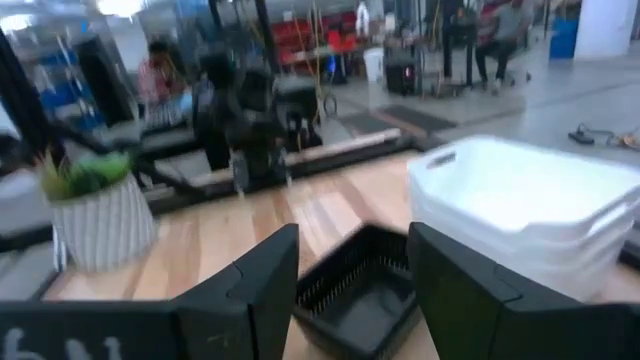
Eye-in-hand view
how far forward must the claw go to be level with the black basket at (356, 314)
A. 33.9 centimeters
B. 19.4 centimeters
B
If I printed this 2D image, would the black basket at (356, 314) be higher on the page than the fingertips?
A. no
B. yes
A
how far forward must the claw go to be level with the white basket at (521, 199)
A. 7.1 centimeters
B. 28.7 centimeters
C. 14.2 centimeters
B
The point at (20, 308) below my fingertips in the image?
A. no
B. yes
B
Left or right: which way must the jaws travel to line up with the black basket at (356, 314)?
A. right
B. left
A
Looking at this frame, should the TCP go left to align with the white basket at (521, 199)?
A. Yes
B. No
B
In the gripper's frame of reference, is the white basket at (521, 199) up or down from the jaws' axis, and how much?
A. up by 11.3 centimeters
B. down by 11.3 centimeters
B
